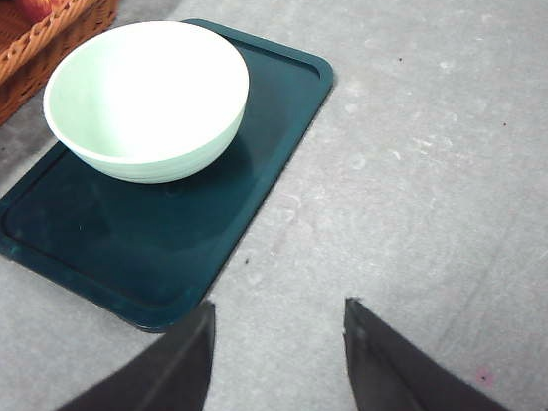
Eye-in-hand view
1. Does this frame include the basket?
yes
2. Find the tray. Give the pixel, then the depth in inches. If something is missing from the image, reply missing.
(101, 249), 11.9 in
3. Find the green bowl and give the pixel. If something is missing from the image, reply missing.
(147, 100)
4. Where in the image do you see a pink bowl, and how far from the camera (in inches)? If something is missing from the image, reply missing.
missing
